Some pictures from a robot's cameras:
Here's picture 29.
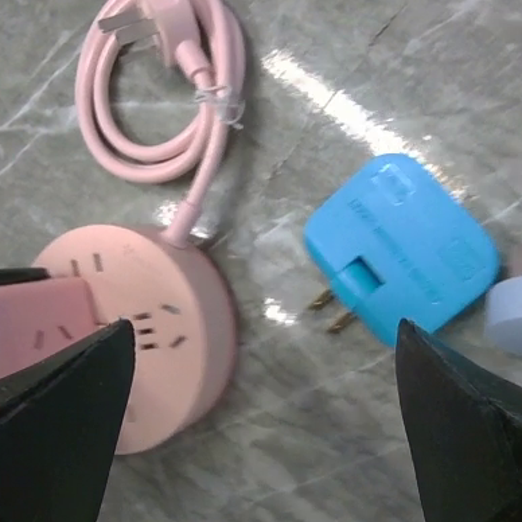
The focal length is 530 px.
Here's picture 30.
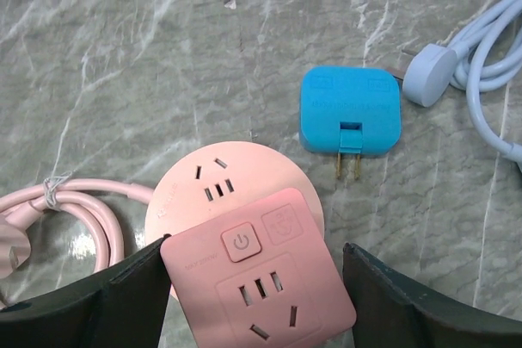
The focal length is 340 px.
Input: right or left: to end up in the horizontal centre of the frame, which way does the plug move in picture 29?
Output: left
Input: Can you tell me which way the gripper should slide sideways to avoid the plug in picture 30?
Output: left
